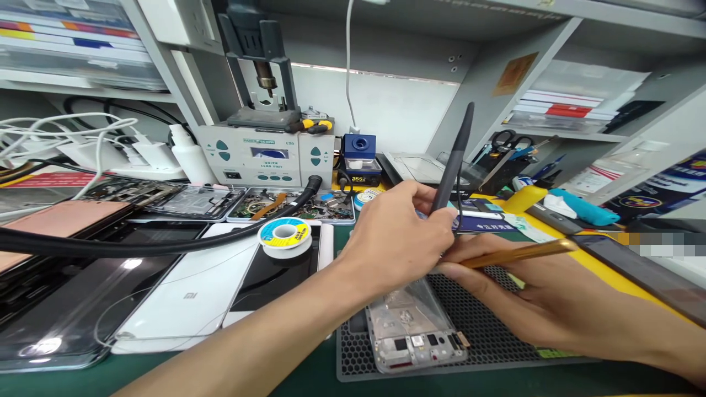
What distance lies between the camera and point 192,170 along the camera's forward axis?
284mm

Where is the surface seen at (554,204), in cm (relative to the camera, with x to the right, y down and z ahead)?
(41.0, 1.6, 35.4)

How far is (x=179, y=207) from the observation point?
252 millimetres

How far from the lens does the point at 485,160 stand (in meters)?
0.352

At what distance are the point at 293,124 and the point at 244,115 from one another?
7.0 cm

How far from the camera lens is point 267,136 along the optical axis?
0.812 feet

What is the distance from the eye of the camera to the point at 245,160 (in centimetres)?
26.8

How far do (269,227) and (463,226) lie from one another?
0.293 m

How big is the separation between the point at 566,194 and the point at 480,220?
0.782 feet

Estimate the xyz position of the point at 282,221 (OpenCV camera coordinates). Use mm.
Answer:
(-80, 36, 208)

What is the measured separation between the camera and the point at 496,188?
0.403m

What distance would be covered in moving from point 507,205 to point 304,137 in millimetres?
416

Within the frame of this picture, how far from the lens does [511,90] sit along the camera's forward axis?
297 mm

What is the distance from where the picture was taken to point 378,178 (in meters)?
0.372

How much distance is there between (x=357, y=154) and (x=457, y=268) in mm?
324

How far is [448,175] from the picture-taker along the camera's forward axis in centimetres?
16.6

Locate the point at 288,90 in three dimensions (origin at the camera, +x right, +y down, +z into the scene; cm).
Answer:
(-9.2, -21.2, 26.2)
